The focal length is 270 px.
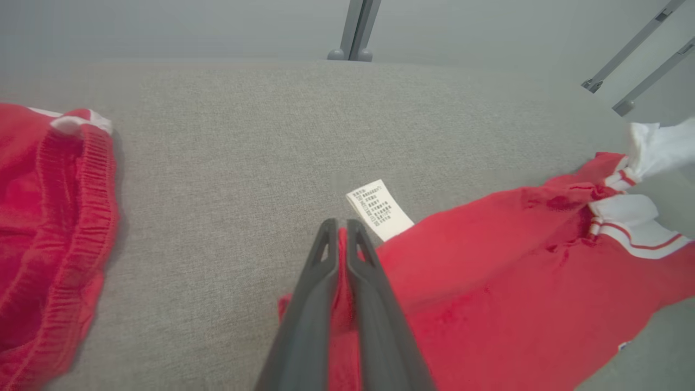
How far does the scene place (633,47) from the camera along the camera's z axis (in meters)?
0.843

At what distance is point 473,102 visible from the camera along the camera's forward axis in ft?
1.144

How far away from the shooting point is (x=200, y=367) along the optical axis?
0.431 ft

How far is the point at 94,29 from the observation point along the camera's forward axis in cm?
40.9

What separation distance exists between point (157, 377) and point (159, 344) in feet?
0.047

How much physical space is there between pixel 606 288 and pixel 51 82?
1.608ft

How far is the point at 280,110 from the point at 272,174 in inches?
3.12

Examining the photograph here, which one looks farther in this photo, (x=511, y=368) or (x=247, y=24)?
(x=247, y=24)

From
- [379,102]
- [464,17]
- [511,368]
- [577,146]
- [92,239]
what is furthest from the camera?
[464,17]

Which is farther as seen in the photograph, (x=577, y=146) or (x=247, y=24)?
(x=247, y=24)

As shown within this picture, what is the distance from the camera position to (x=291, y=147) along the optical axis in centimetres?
22.5

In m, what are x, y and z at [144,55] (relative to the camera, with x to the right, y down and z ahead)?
(-0.364, -0.243, 0.469)

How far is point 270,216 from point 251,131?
0.275 ft

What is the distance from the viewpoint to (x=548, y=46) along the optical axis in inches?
30.35

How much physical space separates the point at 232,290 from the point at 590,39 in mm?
1149

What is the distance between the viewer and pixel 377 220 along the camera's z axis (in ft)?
0.638

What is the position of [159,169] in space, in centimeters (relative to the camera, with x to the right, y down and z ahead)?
(-13.1, -1.4, 18.6)

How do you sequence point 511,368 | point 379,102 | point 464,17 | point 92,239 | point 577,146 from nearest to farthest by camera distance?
point 92,239, point 511,368, point 379,102, point 577,146, point 464,17

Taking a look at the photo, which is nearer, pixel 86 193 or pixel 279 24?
pixel 86 193

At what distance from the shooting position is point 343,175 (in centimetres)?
21.9

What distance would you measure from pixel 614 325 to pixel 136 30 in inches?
27.88

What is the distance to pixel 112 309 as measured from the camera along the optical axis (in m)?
0.135

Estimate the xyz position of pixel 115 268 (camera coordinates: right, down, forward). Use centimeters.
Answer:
(-12.8, 4.3, 14.5)
